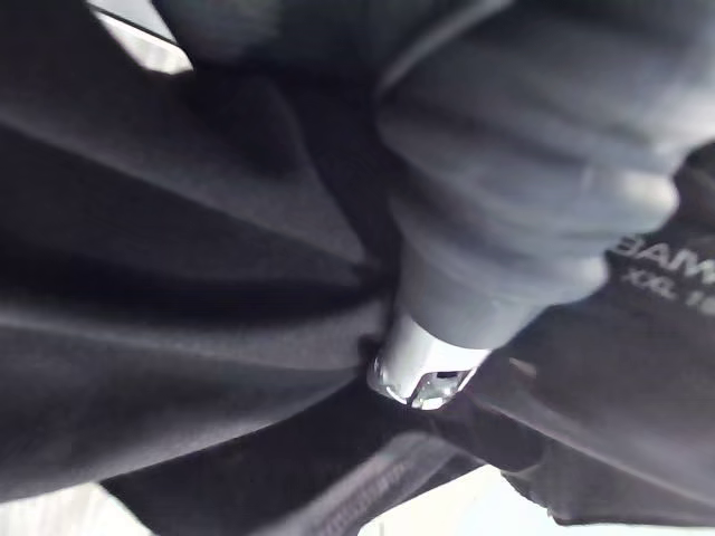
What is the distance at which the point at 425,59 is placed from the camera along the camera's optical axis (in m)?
0.079

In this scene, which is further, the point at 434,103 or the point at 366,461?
the point at 366,461

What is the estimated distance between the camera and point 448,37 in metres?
0.074

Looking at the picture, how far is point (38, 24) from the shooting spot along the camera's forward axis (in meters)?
0.086

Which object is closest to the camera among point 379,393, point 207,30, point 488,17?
point 488,17

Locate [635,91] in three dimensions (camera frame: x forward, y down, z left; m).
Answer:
(0.066, -0.037, -0.053)

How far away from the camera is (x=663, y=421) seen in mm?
70

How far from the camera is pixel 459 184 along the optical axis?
0.084 m

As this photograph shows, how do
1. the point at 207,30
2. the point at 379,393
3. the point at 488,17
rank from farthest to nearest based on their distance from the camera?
1. the point at 379,393
2. the point at 207,30
3. the point at 488,17

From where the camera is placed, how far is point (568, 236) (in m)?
0.086

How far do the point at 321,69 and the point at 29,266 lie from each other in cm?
11.6

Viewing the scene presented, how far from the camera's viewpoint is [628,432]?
73 millimetres

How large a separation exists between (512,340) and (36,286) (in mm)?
151

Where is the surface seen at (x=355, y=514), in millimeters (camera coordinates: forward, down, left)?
(141, 99, 4)

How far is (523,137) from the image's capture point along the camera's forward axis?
0.074m

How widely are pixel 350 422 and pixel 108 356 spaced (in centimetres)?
9.0

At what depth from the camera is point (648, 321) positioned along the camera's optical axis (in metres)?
0.078

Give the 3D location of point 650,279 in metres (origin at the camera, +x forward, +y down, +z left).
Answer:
(0.080, 0.000, -0.068)

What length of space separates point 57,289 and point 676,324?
0.508 ft

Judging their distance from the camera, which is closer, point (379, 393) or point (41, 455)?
point (41, 455)

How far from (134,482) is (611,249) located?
174 millimetres

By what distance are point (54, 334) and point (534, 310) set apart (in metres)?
0.136

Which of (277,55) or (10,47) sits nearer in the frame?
(10,47)
